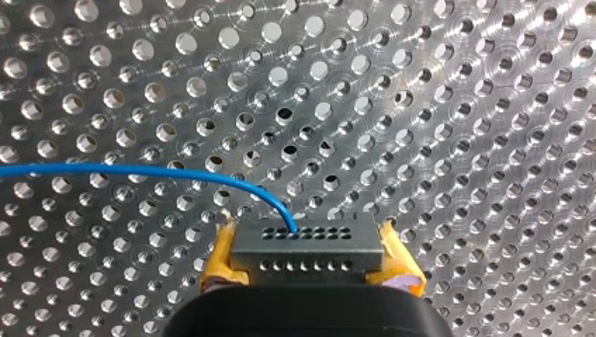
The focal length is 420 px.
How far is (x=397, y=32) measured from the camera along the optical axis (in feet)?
0.66

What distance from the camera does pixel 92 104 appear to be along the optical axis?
206 mm

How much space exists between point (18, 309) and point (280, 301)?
0.24m

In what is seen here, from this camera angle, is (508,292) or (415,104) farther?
(508,292)

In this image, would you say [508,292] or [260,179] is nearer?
[260,179]

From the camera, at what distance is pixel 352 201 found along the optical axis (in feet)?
0.77

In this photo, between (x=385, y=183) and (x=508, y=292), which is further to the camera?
(x=508, y=292)

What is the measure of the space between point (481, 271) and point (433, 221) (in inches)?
1.94

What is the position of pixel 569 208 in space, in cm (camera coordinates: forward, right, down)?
(24.3, 15.5, 1.6)

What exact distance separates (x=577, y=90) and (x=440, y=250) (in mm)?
110

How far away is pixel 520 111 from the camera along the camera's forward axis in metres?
0.22

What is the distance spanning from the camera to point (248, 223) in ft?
0.41

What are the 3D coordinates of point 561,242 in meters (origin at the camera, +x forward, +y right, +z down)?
(0.252, 0.155, 0.037)

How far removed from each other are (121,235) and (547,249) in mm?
248

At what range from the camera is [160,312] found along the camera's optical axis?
26.1 cm

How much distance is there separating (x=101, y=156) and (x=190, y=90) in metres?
0.06

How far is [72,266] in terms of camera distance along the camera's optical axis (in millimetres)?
244

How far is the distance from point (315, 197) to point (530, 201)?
12.2 centimetres

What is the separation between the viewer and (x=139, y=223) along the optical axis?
234 mm

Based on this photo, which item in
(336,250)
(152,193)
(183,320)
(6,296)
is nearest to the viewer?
(183,320)

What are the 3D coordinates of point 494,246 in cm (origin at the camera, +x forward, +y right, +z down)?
(25.1, 11.5, 3.9)

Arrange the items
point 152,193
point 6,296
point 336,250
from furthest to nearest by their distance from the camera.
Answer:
point 6,296 → point 152,193 → point 336,250

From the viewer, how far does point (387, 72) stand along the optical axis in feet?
0.68
